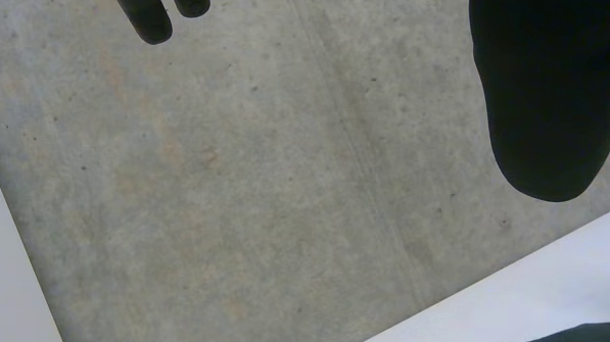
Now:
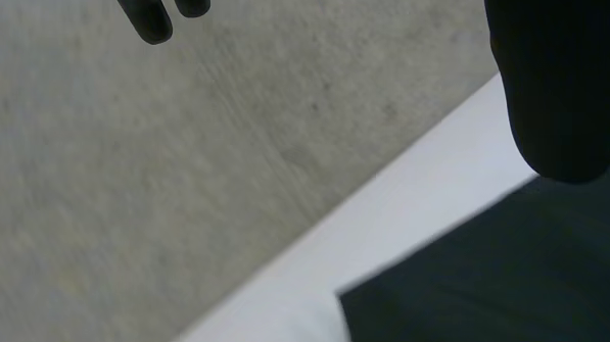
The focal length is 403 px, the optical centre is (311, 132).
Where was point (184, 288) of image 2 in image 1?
[310, 336]
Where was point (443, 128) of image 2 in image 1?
[553, 251]
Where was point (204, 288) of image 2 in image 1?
[325, 340]
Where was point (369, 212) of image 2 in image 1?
[472, 317]
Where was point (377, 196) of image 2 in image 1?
[481, 302]
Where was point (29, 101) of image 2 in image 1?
[234, 171]
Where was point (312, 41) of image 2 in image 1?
[448, 154]
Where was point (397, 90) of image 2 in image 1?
[516, 207]
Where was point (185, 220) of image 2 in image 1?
[321, 282]
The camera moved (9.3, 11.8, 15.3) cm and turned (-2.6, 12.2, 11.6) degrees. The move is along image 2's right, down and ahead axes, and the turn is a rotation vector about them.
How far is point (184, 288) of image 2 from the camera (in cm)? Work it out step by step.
Match in image 1: (310, 336)
Lens distortion: small
Corrected for the turn = (310, 336) rotated by (2.6, -12.2, -11.6) degrees = (264, 321)
Shift in x = 264 − 184 = 80 px
Pixels from centre = 264 − 311 = -47 px
Depth = (focal length × move right − pixels from centre × move ahead) ÷ shift = (403 × 9.3 − (-47) × 15.3) ÷ 80 = (3747.9 − (-719.1)) ÷ 80 = 4467 ÷ 80 = 55.8 cm
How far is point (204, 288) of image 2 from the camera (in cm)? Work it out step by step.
Match in image 1: (325, 340)
Lens distortion: small
Corrected for the turn = (325, 340) rotated by (2.6, -12.2, -11.6) degrees = (279, 320)
Shift in x = 279 − 204 = 75 px
Pixels from centre = 279 − 311 = -32 px
Depth = (focal length × move right − pixels from centre × move ahead) ÷ shift = (403 × 9.3 − (-32) × 15.3) ÷ 75 = (3747.9 − (-489.6)) ÷ 75 = 4237.5 ÷ 75 = 56.5 cm
